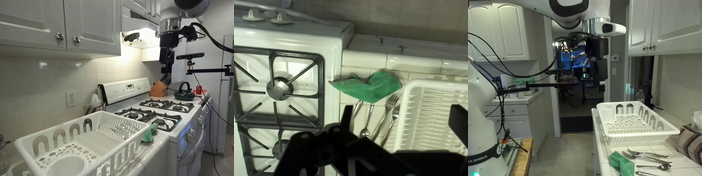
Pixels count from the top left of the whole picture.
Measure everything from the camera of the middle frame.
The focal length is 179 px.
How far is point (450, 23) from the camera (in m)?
1.22
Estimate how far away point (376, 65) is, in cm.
48.3
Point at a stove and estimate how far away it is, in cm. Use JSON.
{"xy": [331, 73], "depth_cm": 49.6}
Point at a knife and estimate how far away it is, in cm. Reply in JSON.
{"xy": [357, 108], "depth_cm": 53.5}
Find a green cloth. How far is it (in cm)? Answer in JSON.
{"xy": [370, 88], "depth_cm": 47.6}
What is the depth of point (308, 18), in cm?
57.6
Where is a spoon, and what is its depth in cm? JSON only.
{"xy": [365, 132], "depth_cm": 56.1}
